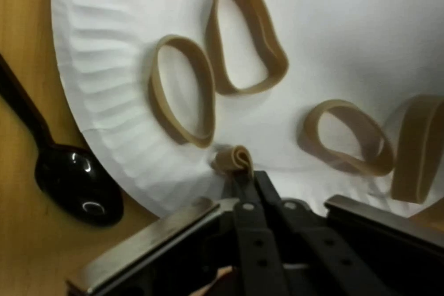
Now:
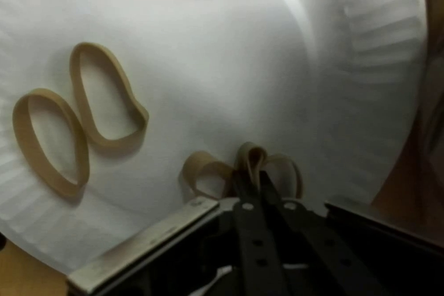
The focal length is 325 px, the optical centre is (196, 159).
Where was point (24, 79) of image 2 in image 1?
[159, 24]
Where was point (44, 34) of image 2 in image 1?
out of view
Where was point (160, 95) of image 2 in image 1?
[297, 38]
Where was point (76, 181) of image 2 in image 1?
[200, 136]
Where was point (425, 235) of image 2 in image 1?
on the gripper
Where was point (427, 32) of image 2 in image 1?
out of view
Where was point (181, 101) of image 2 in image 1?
[317, 44]
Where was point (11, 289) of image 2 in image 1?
hidden
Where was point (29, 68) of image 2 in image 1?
[165, 12]
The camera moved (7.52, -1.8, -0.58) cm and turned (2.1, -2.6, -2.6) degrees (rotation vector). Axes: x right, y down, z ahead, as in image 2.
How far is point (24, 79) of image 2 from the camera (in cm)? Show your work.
Same point in image 1: (159, 24)
Lens distortion: small
With the camera's turn undone = (159, 24) rotated by (-2.1, 2.6, 2.6) degrees = (180, 37)
Shift in x = 180 − 24 = 156 px
Pixels from centre = 180 − 196 = -16 px
Depth = (focal length × move right − pixels from centre × move ahead) / shift = (325 × 7.52 − (-16) × (-0.58)) / 156 = (2444 − 9.28) / 156 = 2434.72 / 156 = 15.6 cm
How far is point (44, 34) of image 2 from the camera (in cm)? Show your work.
Same point in image 1: out of view, so can't triangulate
Depth by eye ≈ 15.0 cm
